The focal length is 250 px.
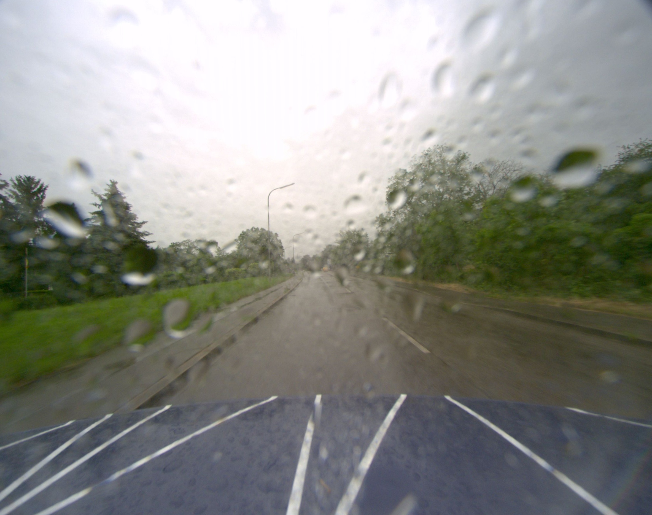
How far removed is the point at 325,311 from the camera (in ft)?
30.1

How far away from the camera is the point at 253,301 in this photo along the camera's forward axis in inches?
454

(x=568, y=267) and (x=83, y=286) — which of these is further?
(x=83, y=286)

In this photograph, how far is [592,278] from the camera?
874 centimetres

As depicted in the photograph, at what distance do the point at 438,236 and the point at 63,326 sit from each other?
1817 centimetres

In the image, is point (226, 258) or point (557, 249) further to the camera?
point (226, 258)

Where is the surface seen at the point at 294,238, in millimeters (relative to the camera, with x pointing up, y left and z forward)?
(3906, 6727, 52601)

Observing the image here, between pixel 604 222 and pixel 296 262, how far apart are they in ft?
154

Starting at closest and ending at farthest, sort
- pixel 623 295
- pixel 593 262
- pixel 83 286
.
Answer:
pixel 623 295 < pixel 593 262 < pixel 83 286

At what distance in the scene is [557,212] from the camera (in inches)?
463

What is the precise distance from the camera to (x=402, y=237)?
37.7m

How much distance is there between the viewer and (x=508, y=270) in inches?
499

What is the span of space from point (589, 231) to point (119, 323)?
50.5ft

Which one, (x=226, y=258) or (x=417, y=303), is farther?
(x=226, y=258)

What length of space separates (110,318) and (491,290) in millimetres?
15780

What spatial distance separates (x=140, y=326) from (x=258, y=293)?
9.48 meters

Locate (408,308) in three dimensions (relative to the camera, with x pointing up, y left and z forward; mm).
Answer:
(-1909, -3030, 9283)

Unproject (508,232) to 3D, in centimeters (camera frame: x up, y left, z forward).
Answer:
(137, -1044, 1477)

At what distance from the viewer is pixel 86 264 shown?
60.8 ft

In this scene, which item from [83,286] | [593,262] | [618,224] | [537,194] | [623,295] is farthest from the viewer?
[618,224]

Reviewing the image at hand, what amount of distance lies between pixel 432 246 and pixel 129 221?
24474 mm

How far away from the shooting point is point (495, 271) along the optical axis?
13.5m

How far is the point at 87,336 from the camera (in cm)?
494
